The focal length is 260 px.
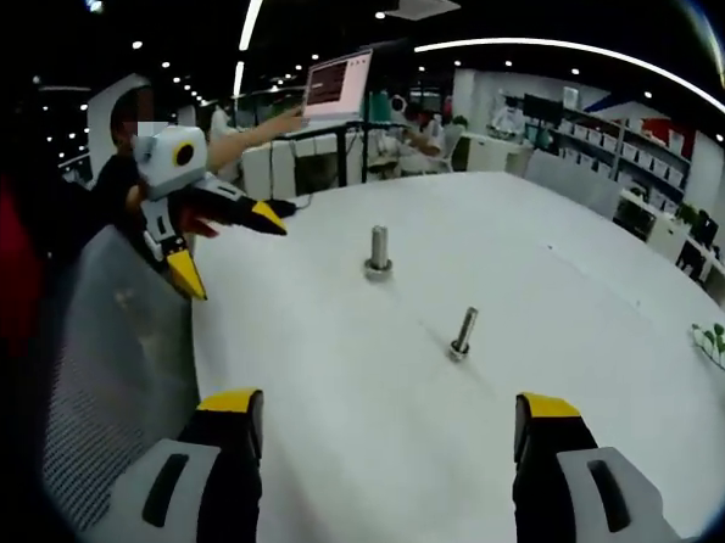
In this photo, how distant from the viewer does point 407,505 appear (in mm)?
119

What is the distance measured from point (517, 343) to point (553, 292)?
0.457 feet

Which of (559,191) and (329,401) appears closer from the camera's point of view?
(329,401)

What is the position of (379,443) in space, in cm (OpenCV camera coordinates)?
(1.1, 12.9, 16.2)

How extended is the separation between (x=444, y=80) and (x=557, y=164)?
4.246m

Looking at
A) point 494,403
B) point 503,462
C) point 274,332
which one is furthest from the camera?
point 274,332

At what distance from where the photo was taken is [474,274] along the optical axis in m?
0.340

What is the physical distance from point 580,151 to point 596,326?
16.283ft

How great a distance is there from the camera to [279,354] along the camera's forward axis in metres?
0.234

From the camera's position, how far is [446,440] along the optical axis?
0.160 m

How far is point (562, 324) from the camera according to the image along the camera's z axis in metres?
0.249

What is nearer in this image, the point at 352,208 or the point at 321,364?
the point at 321,364

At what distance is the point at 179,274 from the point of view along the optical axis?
0.175m

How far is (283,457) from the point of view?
0.151 m

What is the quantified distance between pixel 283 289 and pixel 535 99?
163.81 inches

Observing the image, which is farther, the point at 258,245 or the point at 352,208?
the point at 352,208

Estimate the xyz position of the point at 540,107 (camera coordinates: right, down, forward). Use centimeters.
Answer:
(246.4, -240.4, 247.3)

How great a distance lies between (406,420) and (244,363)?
0.160 metres

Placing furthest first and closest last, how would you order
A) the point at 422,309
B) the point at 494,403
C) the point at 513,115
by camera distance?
the point at 513,115 → the point at 422,309 → the point at 494,403

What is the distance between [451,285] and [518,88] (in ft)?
16.764

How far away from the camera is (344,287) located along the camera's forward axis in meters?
0.318

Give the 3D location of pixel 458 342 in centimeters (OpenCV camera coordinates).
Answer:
(8.8, 6.5, 21.9)

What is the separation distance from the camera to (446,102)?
3.834m
